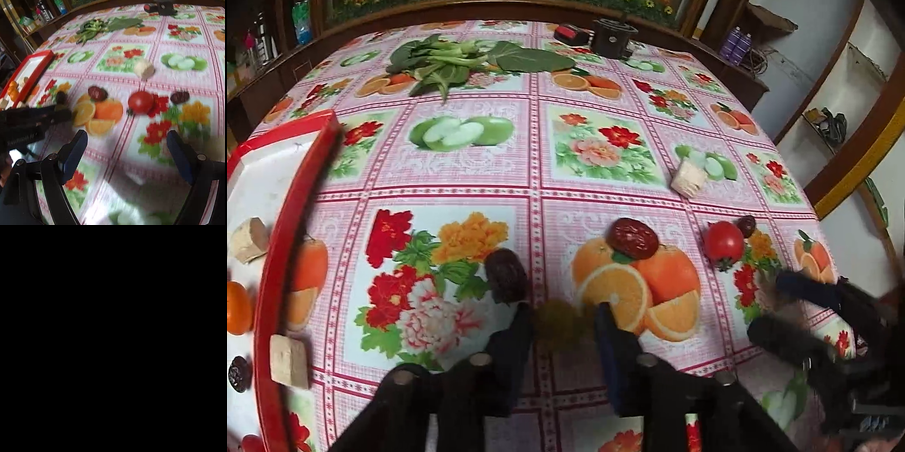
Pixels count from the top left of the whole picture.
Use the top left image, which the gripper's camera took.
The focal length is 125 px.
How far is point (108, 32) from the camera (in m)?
0.34
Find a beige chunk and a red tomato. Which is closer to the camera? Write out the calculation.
Beige chunk: at (144, 70), depth ≈ 17.6 cm
Red tomato: at (141, 102), depth ≈ 14.6 cm
Compare the depths: 14.6 < 17.6
Answer: red tomato
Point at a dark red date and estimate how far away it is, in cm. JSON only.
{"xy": [180, 97], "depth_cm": 14.8}
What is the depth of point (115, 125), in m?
0.16
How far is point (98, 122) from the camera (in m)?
0.17
